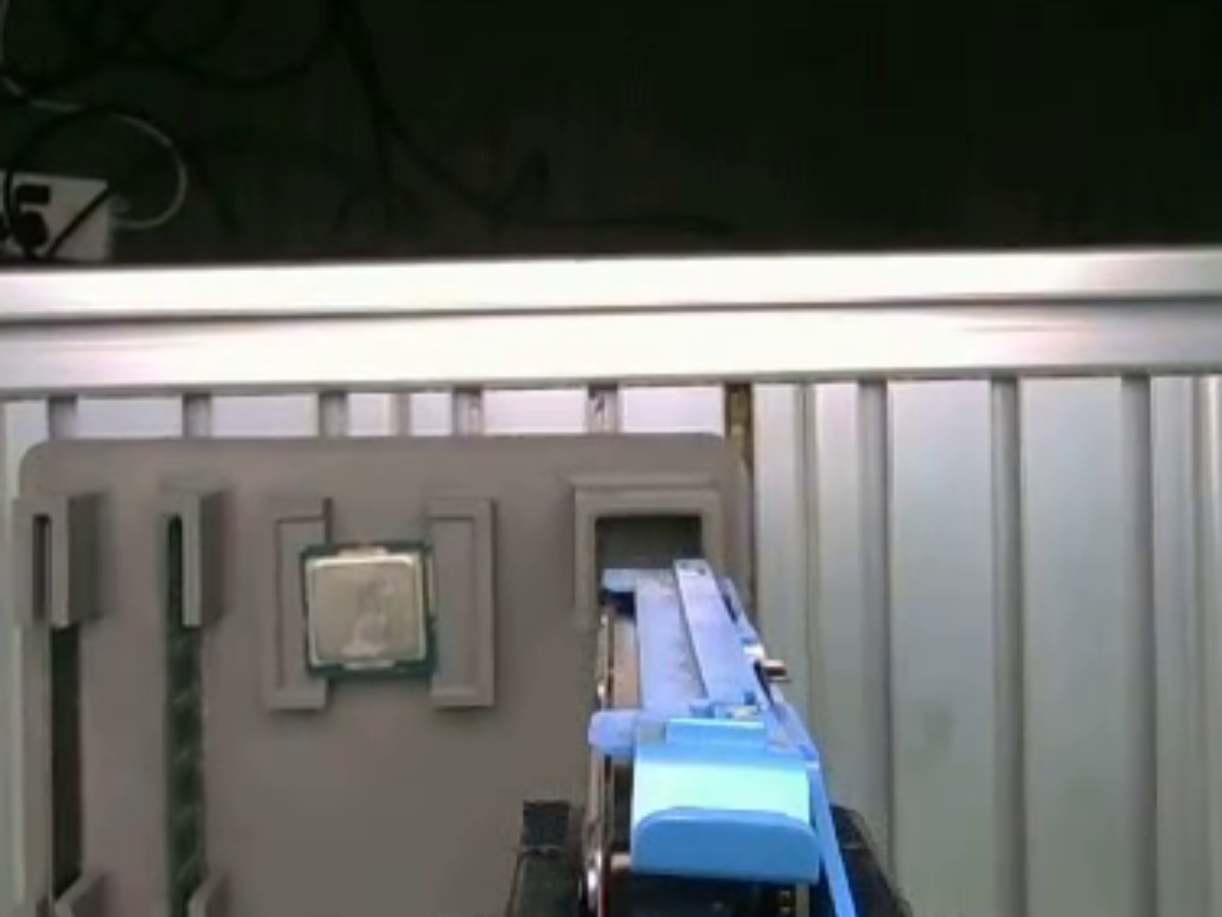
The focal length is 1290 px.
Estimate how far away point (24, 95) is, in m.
1.207
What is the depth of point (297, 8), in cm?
120.9
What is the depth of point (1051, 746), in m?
0.383
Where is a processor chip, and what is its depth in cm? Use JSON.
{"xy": [362, 593], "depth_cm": 35.7}
